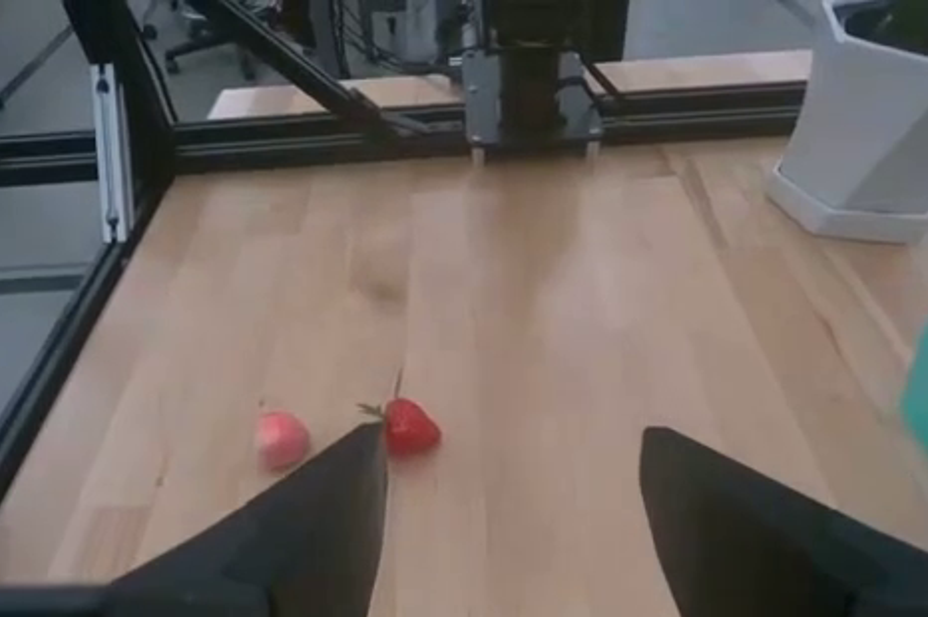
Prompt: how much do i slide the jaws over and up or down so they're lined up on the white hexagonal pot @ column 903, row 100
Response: right by 27.4cm / up by 6.6cm

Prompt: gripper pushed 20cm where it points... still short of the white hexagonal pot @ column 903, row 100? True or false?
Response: true

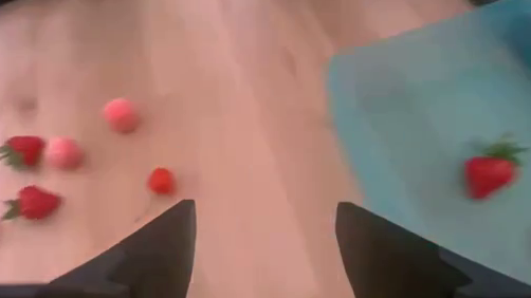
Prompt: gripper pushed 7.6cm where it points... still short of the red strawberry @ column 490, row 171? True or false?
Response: true

